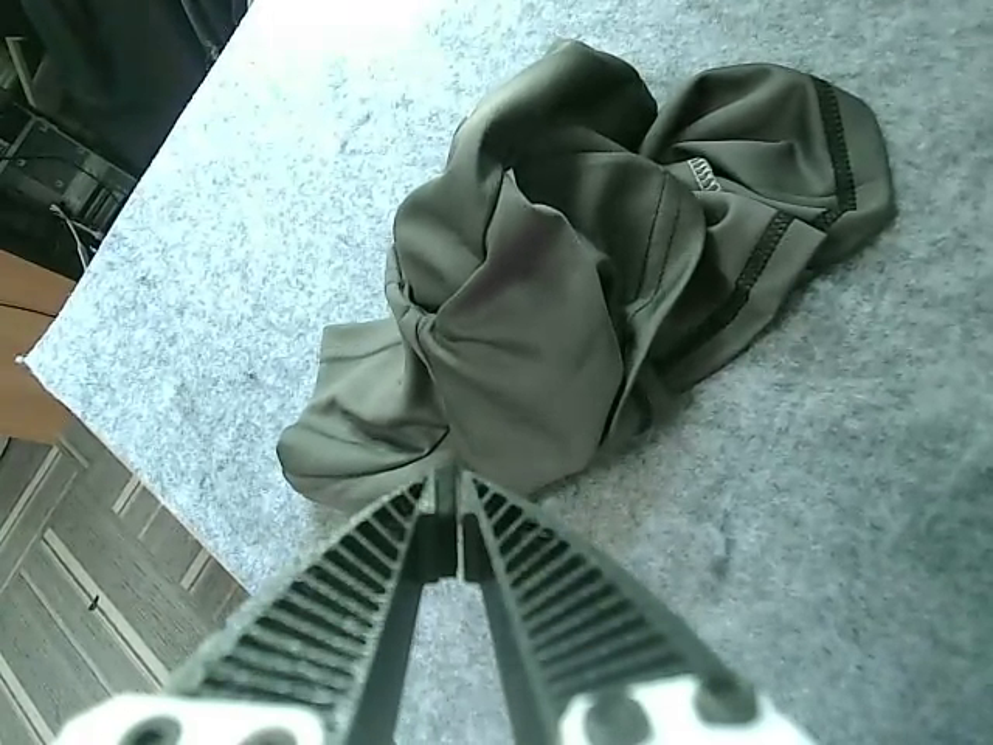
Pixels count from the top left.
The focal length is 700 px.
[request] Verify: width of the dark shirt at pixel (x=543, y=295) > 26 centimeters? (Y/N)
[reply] N
